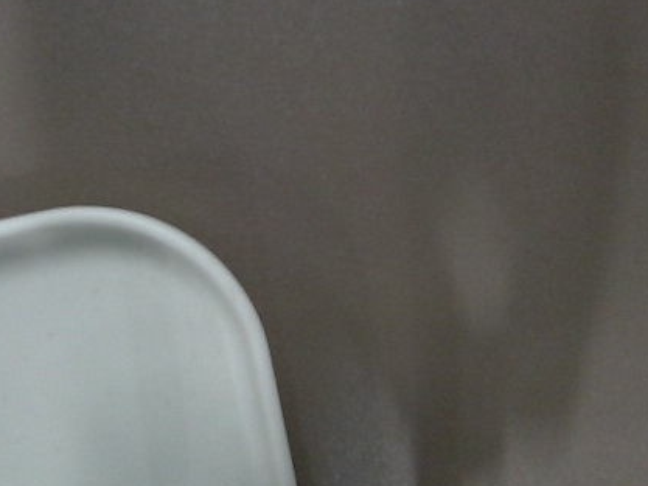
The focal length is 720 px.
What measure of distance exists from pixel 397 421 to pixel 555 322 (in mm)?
40

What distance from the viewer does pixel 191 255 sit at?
0.143 metres

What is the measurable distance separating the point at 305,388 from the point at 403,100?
0.065 m

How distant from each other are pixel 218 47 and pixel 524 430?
105 mm

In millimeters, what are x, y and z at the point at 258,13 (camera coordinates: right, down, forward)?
(-13, -46, 140)

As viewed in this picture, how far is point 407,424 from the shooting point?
0.161 m

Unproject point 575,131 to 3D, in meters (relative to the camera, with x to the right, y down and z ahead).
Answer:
(0.050, -0.023, 0.148)

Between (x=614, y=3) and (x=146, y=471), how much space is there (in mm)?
137

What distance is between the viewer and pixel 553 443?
0.164 metres

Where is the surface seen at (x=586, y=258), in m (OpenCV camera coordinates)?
(0.054, 0.003, 0.155)

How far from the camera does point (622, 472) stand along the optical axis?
0.166 m

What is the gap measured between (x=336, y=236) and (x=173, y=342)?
0.135ft

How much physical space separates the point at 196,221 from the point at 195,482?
58 mm

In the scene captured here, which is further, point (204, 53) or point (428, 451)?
point (428, 451)

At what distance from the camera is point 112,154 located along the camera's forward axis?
0.474 feet

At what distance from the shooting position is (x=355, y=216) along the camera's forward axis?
150mm

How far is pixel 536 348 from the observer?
15.8 cm

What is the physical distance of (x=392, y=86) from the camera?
0.473ft

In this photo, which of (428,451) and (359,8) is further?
(428,451)

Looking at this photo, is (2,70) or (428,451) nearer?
(2,70)

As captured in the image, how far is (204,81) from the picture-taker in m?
0.142
